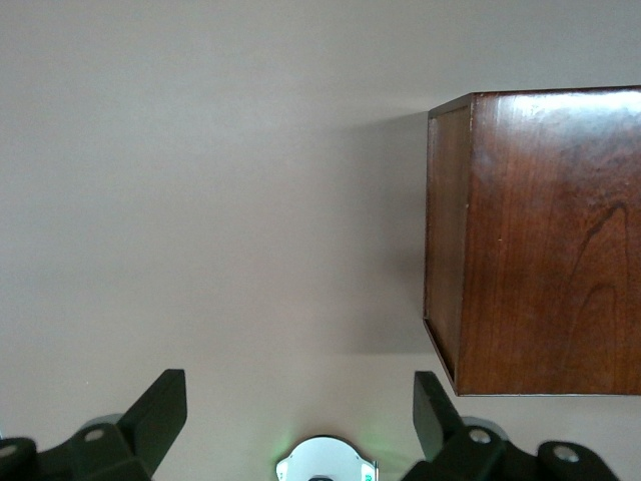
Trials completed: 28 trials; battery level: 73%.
Pick the nearer of pixel [373, 253] and the box @ [540, 241].
The box @ [540, 241]
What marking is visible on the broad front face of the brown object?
It bears a dark wood grain with curved, arching lines.
From the camera, how far is pixel [8, 320]?
27.9in
If I'm looking through this camera, how far away is pixel [494, 339]?
17.4in
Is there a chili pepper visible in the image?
No, there is not.
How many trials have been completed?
28 trials
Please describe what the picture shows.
A glossy brown wooden cabinet-like object appears at the right against a plain pale surface, with two black gripper fingers and a rounded white device along the lower edge.
